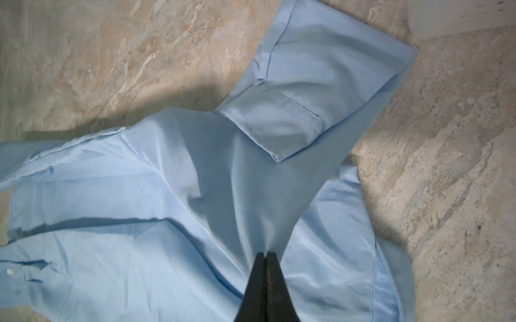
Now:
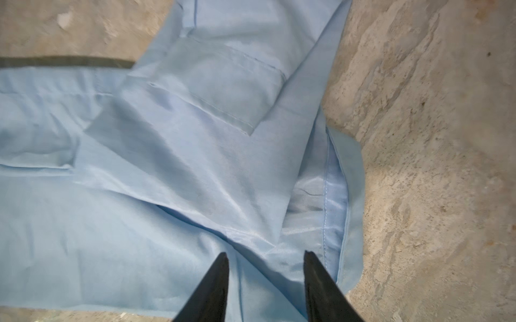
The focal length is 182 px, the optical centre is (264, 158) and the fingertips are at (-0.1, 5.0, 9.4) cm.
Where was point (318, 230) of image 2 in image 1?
out of view
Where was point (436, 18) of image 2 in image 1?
[490, 147]
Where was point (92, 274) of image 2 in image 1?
out of view
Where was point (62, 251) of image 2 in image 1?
[147, 308]
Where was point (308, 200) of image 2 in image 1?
[356, 299]
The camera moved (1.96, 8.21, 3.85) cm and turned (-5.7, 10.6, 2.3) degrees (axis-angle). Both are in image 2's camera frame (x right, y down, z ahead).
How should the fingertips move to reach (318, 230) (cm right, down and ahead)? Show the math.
Same point in image 1: out of view, so can't triangulate
Estimated depth ≈ 17.7 cm
Right of the camera ≈ 5.2 cm
Down from the camera ≈ 6.6 cm
Offset = (right, down, depth) - fingertips = (5.2, 6.6, 17.7) - (-0.1, 5.0, 9.4) = (5.3, 1.6, 8.3) cm
Between the fingers? no
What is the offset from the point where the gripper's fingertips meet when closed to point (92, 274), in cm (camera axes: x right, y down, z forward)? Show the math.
Same point in image 1: out of view, so can't triangulate
Estimated depth ≈ 19.1 cm
Right of the camera ≈ -18.3 cm
Down from the camera ≈ 11.5 cm
Offset = (right, down, depth) - fingertips = (-18.3, 11.5, 19.1) - (-0.1, 5.0, 9.4) = (-18.2, 6.5, 9.7) cm
Between the fingers? no
